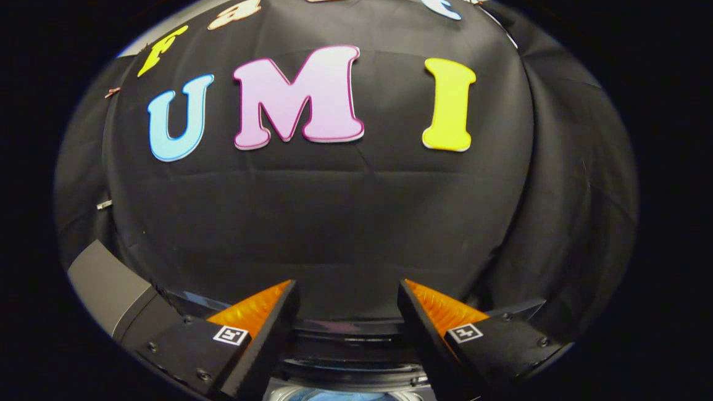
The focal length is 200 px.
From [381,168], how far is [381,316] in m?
0.70

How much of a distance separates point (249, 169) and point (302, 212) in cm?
21.0

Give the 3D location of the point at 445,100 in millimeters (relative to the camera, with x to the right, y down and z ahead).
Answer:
(240, -307, 426)

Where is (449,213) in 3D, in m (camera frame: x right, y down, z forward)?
(0.278, 0.045, 0.545)

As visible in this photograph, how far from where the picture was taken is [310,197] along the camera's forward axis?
528 millimetres

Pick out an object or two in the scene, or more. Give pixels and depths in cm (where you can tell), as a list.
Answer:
- black cloth wall (344, 224): 55.6 cm
- washing machine (344, 353)

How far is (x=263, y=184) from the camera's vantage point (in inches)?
20.20

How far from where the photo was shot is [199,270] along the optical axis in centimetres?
63.2

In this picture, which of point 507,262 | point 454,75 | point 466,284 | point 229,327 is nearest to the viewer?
point 229,327

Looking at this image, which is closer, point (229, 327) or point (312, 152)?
point (229, 327)

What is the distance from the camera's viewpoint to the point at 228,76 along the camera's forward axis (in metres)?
0.38

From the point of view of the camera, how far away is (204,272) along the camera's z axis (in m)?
0.63

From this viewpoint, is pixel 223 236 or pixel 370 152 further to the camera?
pixel 223 236

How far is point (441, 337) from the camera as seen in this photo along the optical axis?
6.5cm

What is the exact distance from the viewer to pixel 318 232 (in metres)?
0.56

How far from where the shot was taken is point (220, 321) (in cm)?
6.7

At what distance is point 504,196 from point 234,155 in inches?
33.56

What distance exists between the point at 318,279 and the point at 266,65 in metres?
0.80
